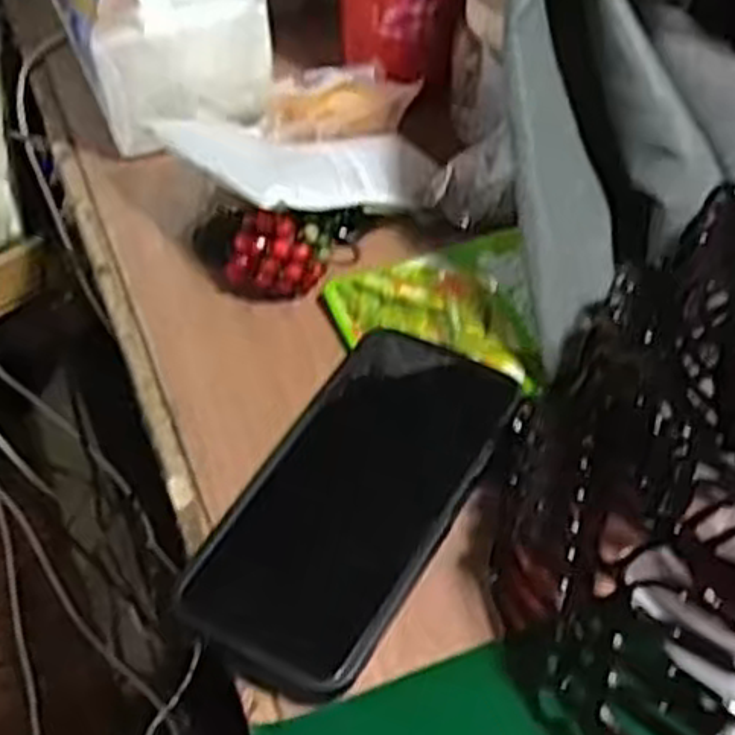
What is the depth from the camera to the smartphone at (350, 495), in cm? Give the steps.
Edge pixels: (444, 348), (238, 677)
Real size across the line of sight: about 15.8 cm
Size in the image = sqrt((444 - 238)^2 + (677 - 348)^2) = 388 px
Focal length: about 1060 px
Distance = focal length * real size / size in the image = 1060 * 15.8 / 388 = 43.2 cm
